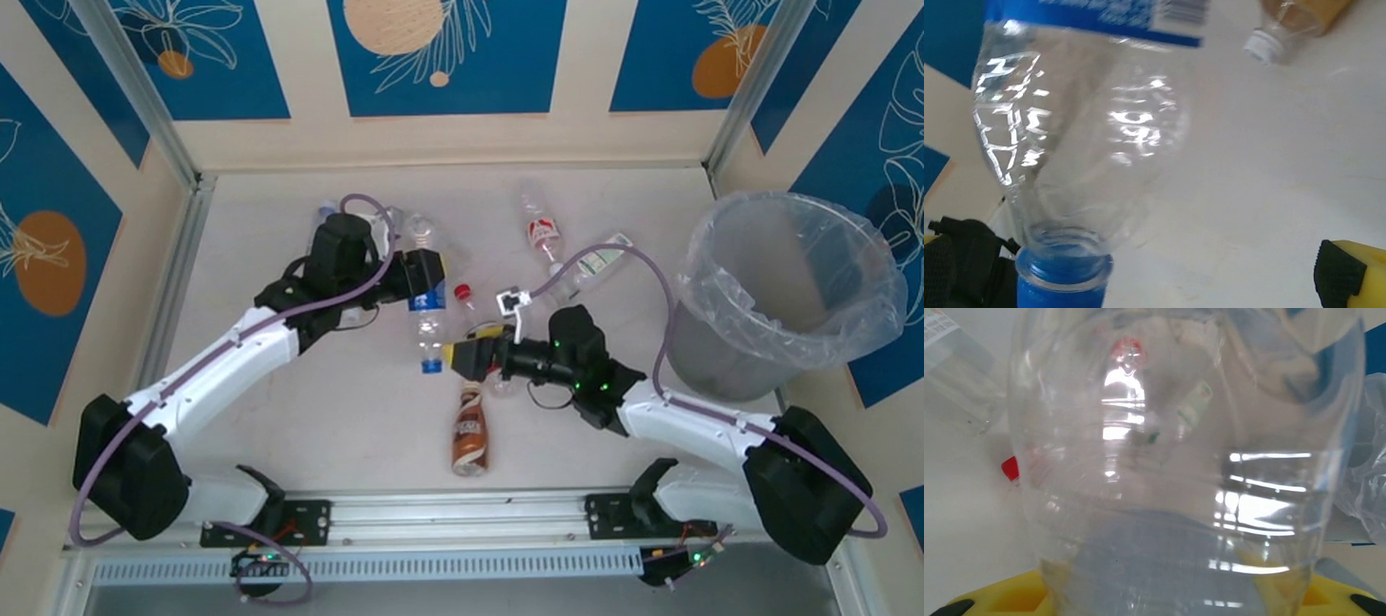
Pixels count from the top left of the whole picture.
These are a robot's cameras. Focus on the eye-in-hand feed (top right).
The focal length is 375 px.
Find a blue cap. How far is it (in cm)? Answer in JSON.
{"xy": [1065, 294], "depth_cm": 11.6}
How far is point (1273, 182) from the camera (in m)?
0.29
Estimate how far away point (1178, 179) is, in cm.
37.2
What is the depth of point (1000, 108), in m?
0.10
